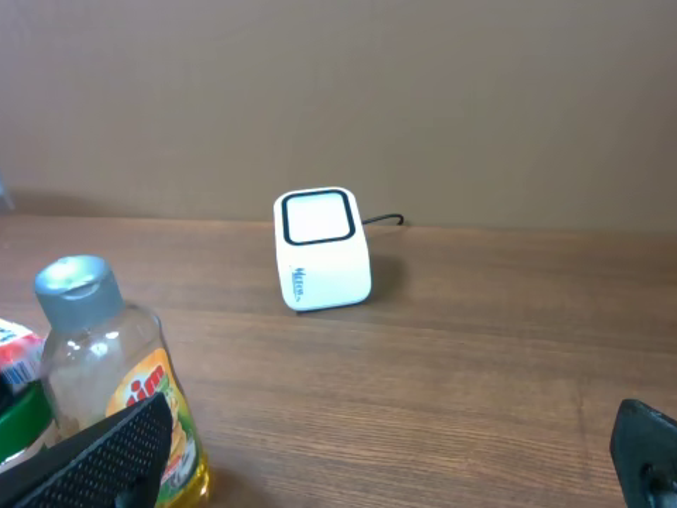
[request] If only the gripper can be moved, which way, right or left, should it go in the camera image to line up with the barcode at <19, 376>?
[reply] Left.
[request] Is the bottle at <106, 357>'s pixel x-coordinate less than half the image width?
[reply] Yes.
